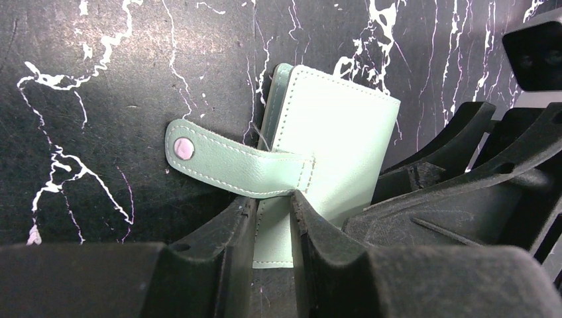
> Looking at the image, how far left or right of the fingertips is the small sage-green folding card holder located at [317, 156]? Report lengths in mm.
Right 24 mm.
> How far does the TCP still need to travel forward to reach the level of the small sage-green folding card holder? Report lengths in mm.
15 mm.
